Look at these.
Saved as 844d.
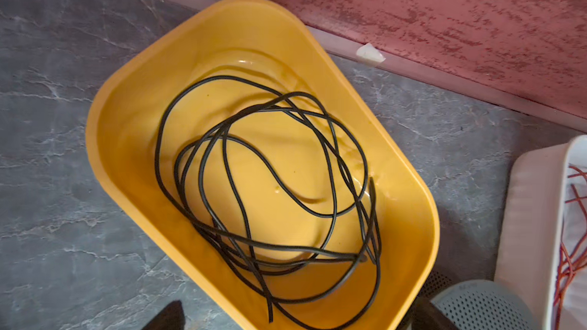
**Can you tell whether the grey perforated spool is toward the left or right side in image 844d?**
Right

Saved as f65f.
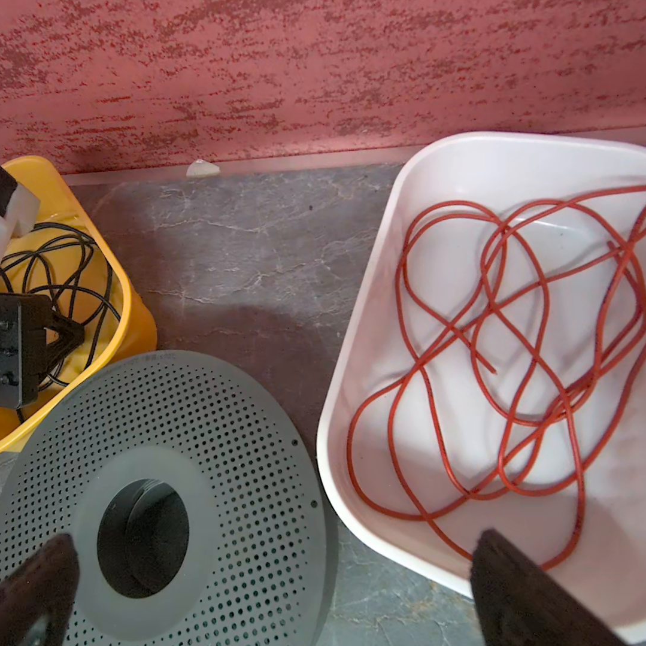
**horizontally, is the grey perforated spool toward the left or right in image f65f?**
Left

